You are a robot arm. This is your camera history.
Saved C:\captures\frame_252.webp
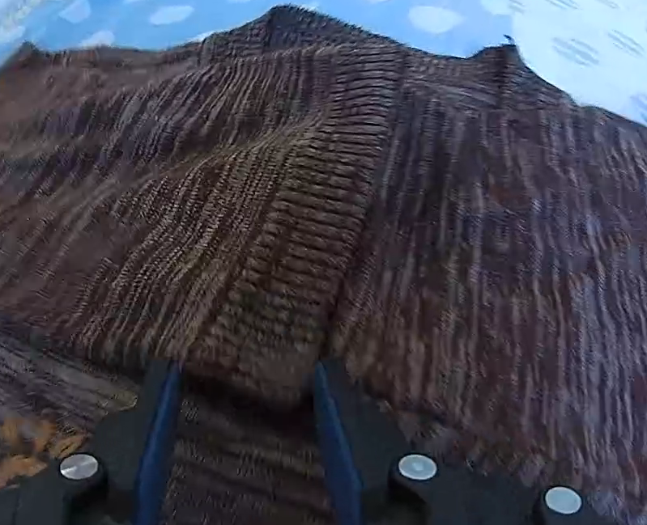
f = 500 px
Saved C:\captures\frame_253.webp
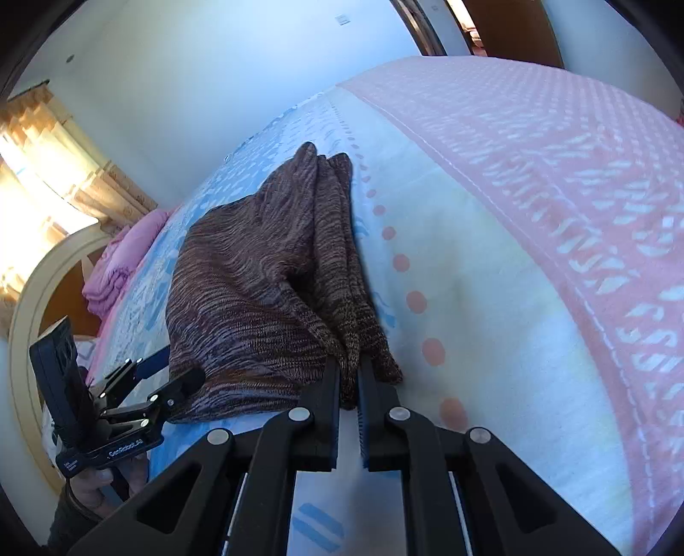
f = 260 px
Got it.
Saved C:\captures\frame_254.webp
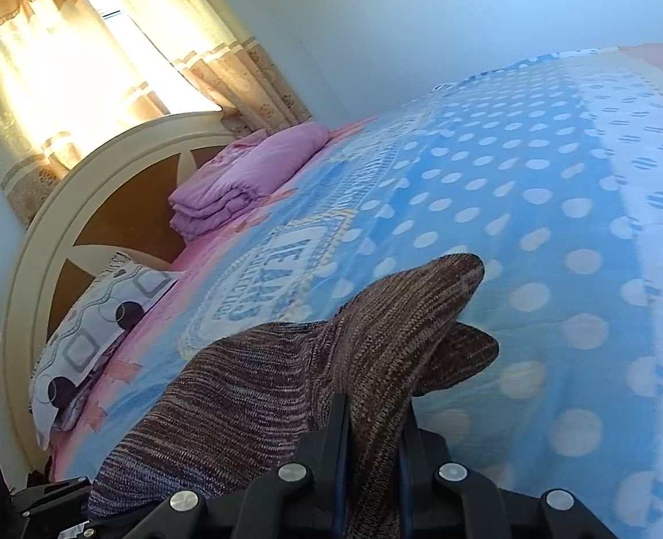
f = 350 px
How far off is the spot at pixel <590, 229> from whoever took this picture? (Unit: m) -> 0.237
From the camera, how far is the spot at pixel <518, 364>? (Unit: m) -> 0.194
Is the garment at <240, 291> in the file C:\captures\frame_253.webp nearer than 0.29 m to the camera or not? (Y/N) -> Y
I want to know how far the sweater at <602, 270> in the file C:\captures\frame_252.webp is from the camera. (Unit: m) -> 0.145
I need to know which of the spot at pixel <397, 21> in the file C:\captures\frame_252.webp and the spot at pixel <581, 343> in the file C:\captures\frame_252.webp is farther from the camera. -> spot at pixel <397, 21> in the file C:\captures\frame_252.webp
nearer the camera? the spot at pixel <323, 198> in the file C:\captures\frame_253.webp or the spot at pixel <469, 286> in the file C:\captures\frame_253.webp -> spot at pixel <469, 286> in the file C:\captures\frame_253.webp
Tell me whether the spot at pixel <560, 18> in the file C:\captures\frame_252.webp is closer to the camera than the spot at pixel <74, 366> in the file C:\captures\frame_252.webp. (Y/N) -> N
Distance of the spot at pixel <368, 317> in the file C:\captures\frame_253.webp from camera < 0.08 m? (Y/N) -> N
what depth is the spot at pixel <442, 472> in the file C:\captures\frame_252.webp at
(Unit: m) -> 0.077
